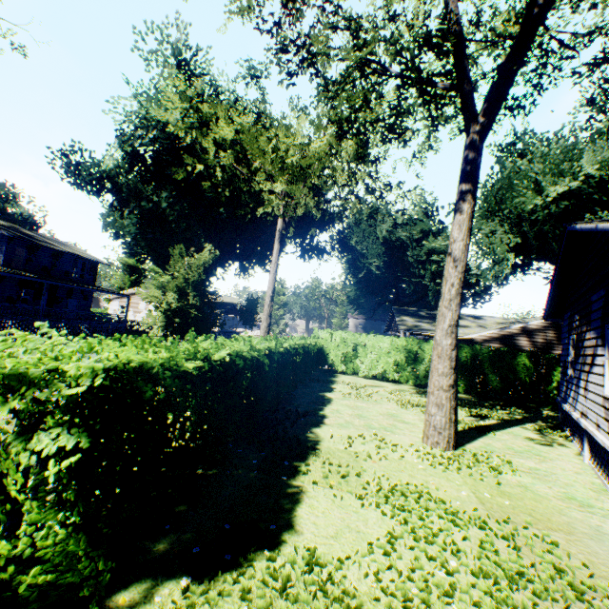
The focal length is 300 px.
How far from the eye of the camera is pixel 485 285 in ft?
154

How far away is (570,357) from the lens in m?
10.7

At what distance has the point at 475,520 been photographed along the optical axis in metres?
4.78

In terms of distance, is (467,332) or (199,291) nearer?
(199,291)

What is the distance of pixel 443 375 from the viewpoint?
8109 millimetres

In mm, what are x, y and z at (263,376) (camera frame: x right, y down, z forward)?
(-1023, 1775, 7523)

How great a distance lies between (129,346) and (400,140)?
10.1 m

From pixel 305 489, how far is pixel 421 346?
50.2 feet

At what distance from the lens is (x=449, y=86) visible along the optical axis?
29.1 feet

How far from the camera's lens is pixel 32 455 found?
2322 mm

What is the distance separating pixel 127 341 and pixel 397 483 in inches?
204

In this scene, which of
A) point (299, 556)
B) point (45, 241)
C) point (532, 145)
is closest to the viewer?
point (299, 556)

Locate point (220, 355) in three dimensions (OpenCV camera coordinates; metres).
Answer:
(-1.40, 0.85, 5.06)

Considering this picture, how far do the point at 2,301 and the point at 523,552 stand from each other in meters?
38.4

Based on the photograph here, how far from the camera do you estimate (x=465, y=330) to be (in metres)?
23.0

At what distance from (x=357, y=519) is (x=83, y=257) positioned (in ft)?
130

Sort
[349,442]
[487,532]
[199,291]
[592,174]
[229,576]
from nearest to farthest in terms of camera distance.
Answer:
[229,576] < [487,532] < [349,442] < [199,291] < [592,174]

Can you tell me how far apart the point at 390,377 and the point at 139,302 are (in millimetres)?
45701

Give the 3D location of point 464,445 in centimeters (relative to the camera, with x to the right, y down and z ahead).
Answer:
(445, 392, 845)

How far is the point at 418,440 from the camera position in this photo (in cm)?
847

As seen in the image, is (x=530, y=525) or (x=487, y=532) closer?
(x=487, y=532)

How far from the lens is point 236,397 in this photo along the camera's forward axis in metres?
6.01
